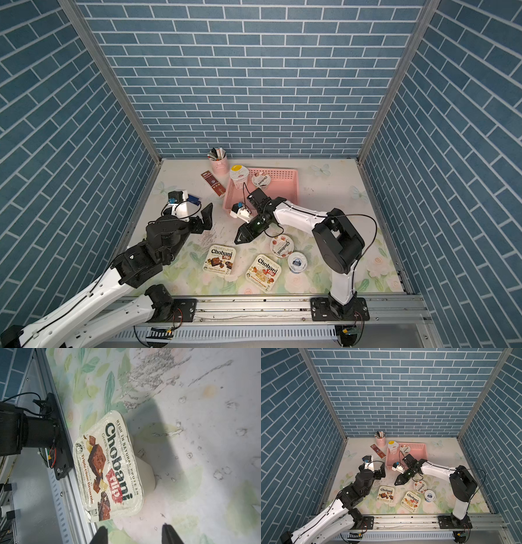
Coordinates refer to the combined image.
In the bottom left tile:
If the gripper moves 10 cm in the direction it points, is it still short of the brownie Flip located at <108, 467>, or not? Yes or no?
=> No
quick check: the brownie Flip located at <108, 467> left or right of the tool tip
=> Looks like left.
